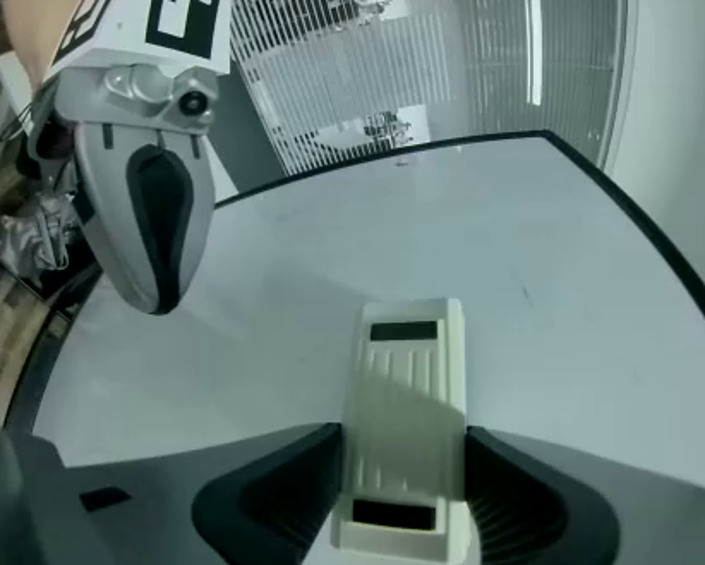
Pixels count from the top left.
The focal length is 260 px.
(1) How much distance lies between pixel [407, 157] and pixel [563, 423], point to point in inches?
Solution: 12.6 inches
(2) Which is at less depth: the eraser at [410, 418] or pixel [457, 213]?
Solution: The eraser at [410, 418] is closer to the camera.
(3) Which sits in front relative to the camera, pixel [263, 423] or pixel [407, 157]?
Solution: It's pixel [263, 423].
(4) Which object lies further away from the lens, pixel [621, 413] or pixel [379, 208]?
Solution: pixel [379, 208]
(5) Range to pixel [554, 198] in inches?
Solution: Roughly 7.1 inches from the viewpoint.
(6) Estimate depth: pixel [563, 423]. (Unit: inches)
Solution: Close to 3.3 inches.
